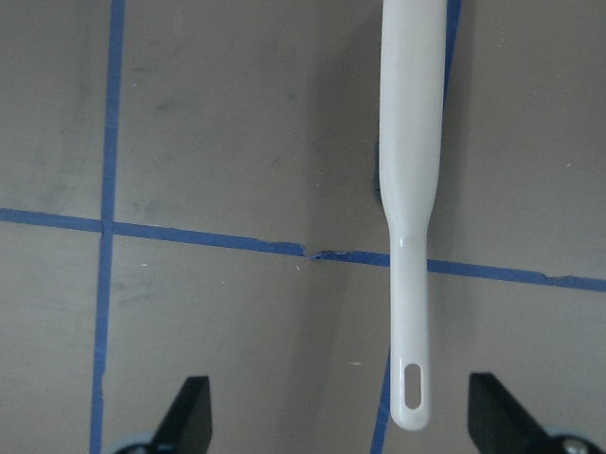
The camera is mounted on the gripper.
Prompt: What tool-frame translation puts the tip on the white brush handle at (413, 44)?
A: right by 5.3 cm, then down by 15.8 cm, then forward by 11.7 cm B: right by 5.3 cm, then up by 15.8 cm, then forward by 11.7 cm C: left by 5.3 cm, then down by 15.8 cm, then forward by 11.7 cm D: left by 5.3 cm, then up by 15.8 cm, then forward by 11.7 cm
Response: B

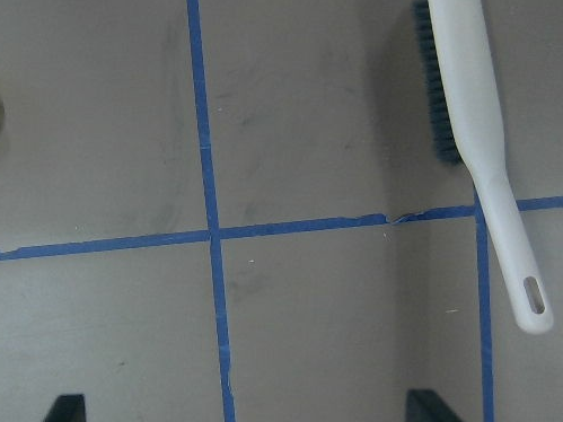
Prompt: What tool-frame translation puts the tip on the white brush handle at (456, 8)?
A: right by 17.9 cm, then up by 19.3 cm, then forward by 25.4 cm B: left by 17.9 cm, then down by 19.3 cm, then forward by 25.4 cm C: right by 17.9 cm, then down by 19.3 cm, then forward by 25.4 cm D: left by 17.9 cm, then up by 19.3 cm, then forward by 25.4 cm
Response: A

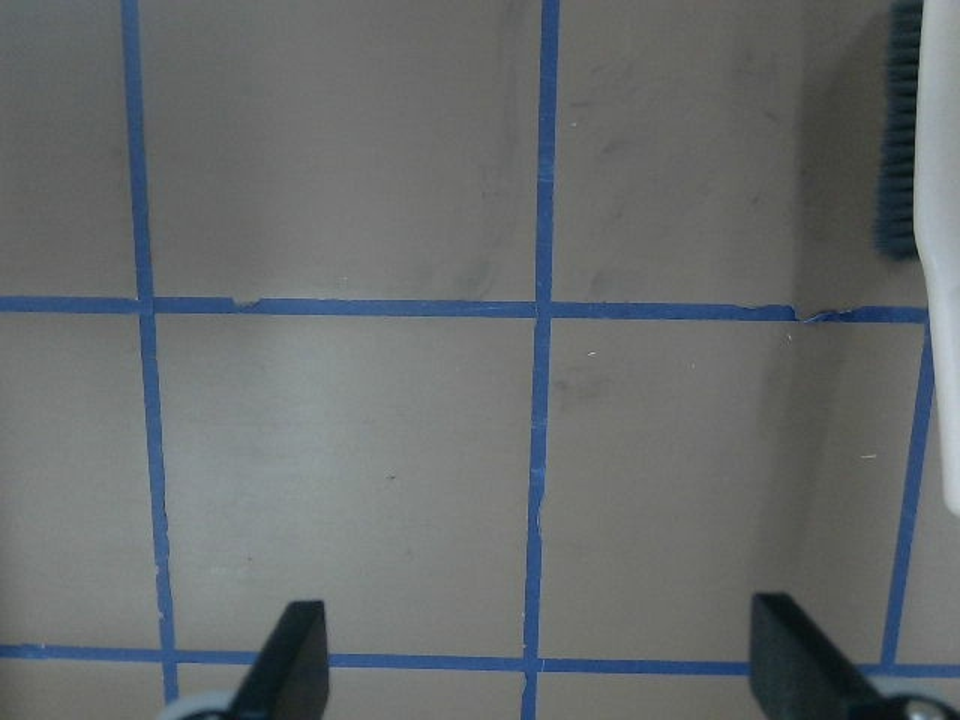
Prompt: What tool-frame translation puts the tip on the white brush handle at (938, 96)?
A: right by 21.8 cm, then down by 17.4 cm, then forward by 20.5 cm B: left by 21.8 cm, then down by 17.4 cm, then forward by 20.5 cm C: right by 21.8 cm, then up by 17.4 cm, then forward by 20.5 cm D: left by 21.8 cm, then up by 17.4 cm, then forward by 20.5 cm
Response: C

